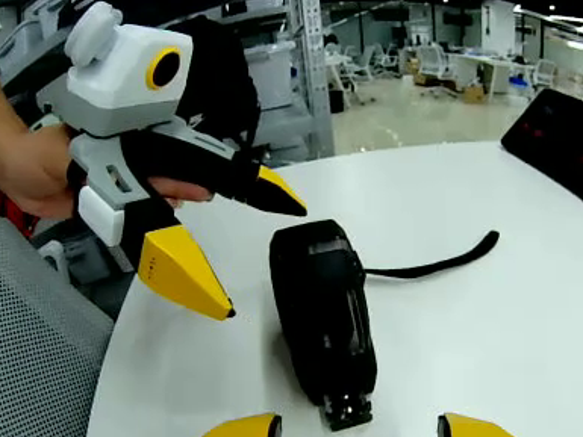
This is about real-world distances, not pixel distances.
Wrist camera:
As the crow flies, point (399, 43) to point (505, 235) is 567.5 cm.
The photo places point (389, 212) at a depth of 33.0 cm.
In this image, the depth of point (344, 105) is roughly 382.9 cm.
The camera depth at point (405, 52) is 458.2 cm.
